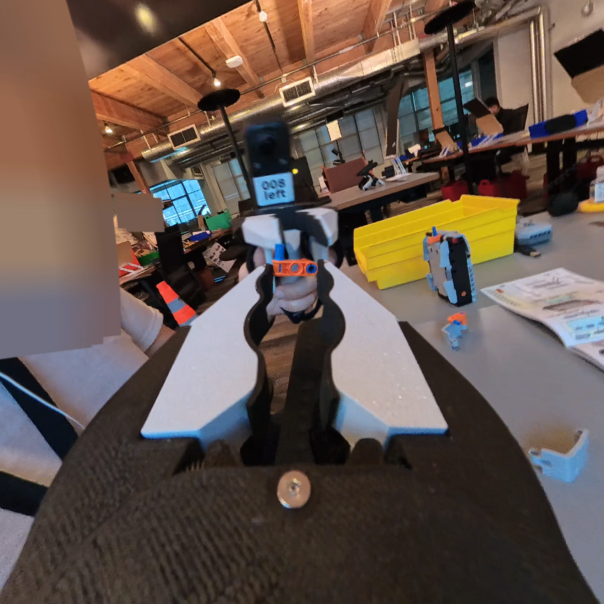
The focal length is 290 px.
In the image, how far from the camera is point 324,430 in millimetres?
291

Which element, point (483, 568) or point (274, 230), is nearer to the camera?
point (483, 568)

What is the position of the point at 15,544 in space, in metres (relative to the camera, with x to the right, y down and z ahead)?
(-0.162, 0.135, 0.166)

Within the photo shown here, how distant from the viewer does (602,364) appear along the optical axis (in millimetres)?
276

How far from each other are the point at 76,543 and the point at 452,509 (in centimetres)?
6.2

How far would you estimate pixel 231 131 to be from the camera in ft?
8.858

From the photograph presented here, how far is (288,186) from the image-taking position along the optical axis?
0.965 feet

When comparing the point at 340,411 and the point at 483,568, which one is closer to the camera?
the point at 483,568

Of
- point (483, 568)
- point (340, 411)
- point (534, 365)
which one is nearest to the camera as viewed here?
point (483, 568)

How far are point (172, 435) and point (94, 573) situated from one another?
23mm

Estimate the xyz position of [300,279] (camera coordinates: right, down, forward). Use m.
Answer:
(-0.002, -0.023, 0.274)

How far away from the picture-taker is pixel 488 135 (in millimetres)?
3224

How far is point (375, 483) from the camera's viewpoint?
2.06 inches

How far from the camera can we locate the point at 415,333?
9.1cm

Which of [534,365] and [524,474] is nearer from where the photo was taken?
[524,474]

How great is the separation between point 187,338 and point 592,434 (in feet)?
1.035

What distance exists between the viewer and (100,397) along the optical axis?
25.3cm

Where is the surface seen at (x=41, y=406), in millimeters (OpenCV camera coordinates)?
(-187, 73, 206)

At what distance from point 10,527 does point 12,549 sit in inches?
0.43

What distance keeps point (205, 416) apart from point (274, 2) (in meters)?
5.911

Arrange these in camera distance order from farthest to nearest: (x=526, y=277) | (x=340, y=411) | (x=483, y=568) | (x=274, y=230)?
1. (x=526, y=277)
2. (x=274, y=230)
3. (x=340, y=411)
4. (x=483, y=568)

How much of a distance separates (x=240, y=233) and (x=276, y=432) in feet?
0.718

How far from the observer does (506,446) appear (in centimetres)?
6.2
